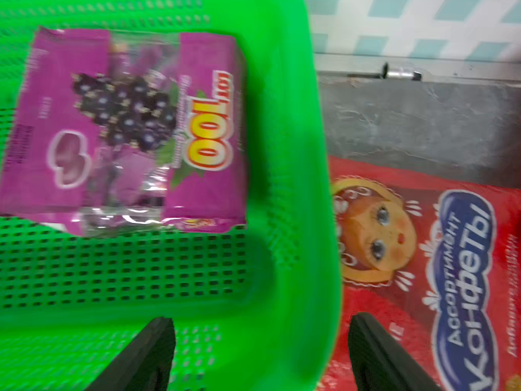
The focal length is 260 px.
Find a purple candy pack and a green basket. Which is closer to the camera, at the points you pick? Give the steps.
Purple candy pack: at (124, 153), depth: about 17.5 cm
Green basket: at (24, 304), depth: about 21.2 cm
Comparison: 17.5 < 21.2
Closer to the camera: purple candy pack
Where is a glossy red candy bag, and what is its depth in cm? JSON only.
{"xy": [437, 269], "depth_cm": 16.8}
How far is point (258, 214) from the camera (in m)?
0.219
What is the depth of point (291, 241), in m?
0.147
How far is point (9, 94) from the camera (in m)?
0.247
